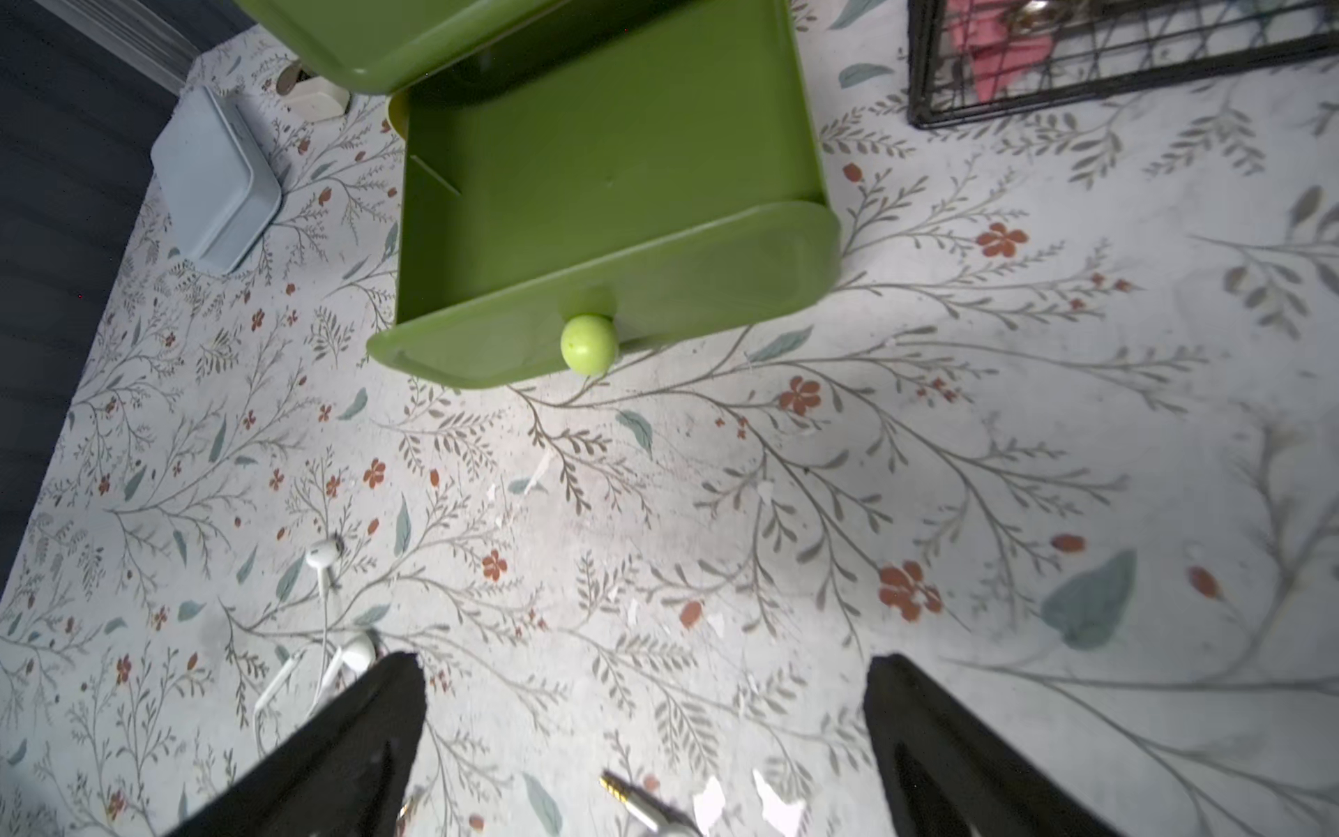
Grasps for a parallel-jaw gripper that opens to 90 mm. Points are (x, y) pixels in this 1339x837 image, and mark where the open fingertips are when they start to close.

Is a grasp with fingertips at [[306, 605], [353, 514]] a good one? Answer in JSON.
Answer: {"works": false, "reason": "slips"}

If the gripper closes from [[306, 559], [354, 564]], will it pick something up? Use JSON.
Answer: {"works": true}

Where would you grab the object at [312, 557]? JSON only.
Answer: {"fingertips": [[298, 560], [363, 559]]}

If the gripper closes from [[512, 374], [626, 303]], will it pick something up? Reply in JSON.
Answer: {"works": false, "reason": "finger_hits_object"}

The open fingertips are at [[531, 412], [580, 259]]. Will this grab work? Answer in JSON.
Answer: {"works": true}

